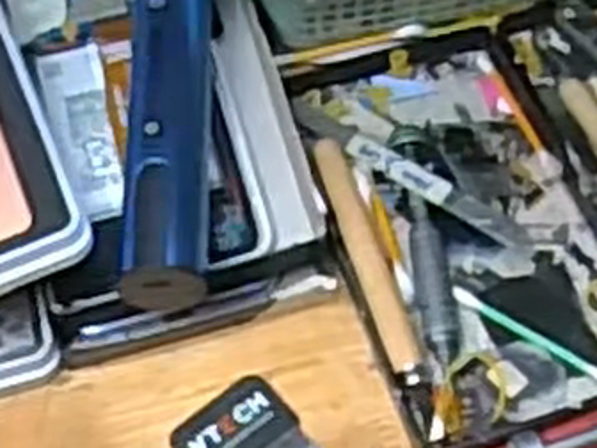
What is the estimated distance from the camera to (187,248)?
0.444 m

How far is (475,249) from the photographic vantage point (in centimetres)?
48.7

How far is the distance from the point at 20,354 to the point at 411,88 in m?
0.187

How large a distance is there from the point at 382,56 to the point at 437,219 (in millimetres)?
81

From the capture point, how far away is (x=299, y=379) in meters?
0.470

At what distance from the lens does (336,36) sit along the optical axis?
541 mm

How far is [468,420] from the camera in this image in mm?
450

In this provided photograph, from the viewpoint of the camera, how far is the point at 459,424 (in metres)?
0.449

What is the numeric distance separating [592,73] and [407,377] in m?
0.154

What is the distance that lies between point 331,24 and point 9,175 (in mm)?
155

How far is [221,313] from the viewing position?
0.481m

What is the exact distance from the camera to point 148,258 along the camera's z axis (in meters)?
0.436

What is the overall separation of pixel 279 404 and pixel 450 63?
0.540 ft

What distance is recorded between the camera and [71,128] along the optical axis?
0.494m

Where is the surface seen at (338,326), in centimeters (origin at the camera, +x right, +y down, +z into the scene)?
(1.5, 3.7, 48.1)

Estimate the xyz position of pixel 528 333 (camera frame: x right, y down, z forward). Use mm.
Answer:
(82, 39, 468)

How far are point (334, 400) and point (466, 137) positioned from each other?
0.115m

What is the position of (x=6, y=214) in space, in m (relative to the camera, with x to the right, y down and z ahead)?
(-0.096, -0.004, 0.441)
